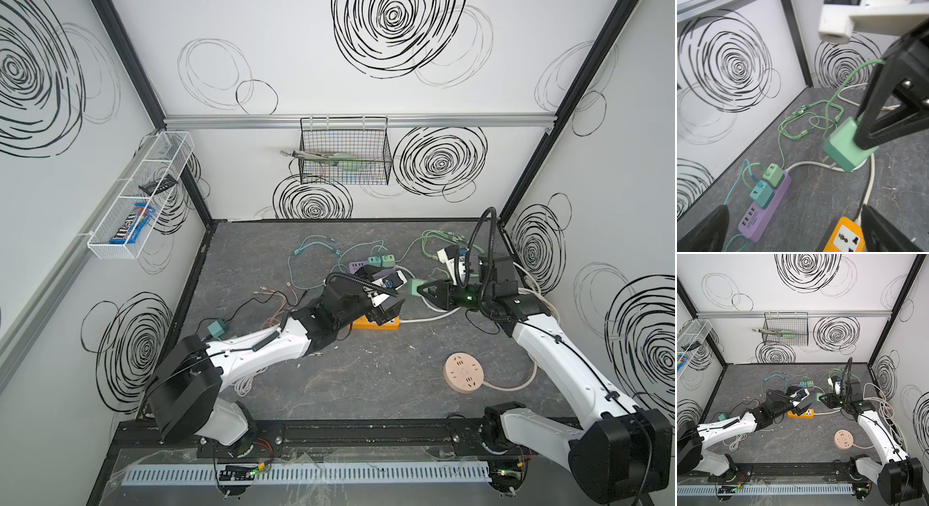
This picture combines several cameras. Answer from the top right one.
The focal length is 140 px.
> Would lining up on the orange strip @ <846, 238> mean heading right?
Yes
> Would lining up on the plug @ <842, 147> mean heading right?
Yes
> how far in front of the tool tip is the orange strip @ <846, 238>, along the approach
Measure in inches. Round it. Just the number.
3
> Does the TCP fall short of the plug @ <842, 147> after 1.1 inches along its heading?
Yes
